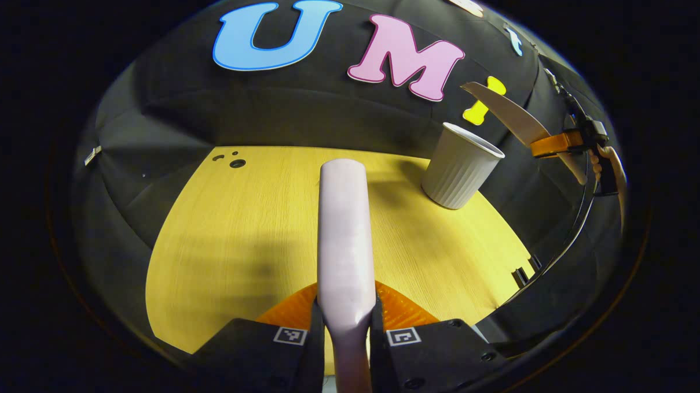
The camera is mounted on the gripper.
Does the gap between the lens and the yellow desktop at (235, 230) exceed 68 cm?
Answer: no
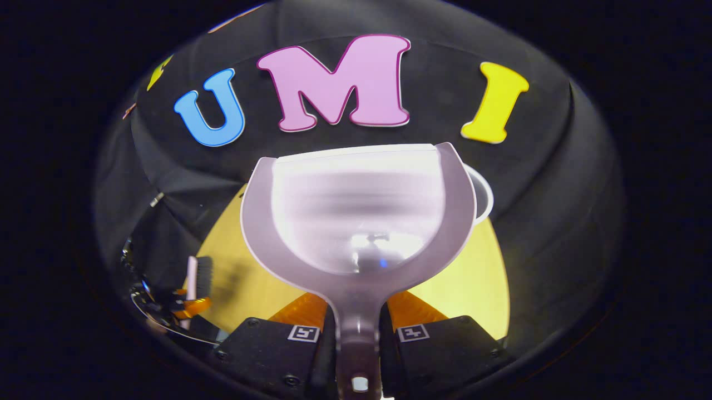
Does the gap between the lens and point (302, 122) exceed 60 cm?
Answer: no
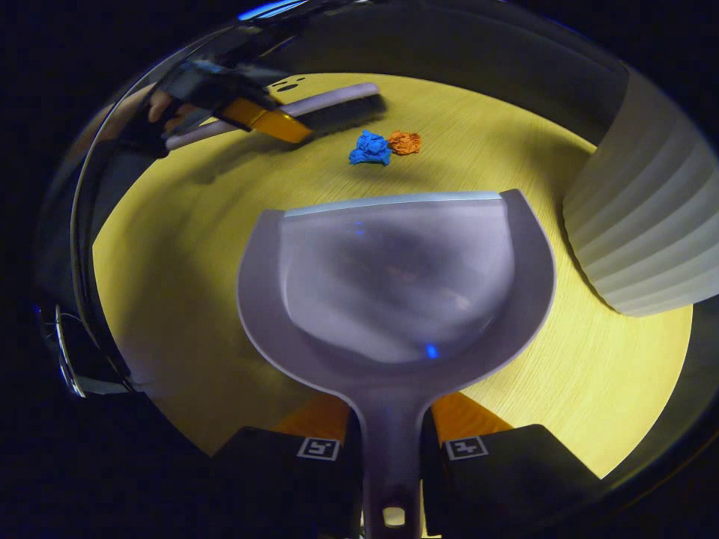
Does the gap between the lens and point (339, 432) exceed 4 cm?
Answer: yes
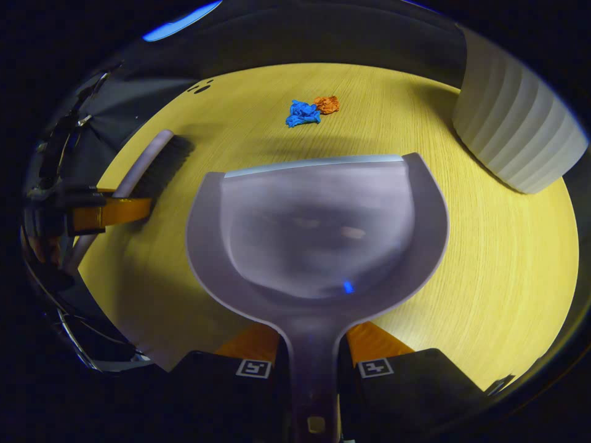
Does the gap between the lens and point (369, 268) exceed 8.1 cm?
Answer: yes
